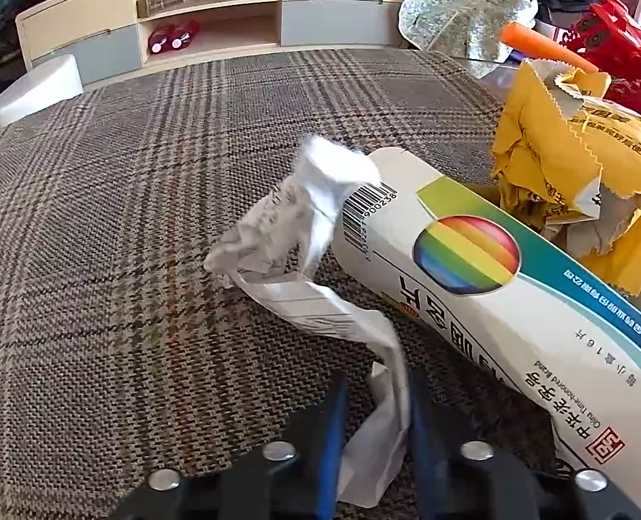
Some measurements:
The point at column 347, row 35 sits 1190 mm from the camera.
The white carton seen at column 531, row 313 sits 85 mm from the camera.
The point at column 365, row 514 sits 99 mm from the camera.
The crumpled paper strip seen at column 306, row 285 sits 111 mm from the camera.
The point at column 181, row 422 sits 119 mm from the camera.
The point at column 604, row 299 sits 83 mm from the camera.
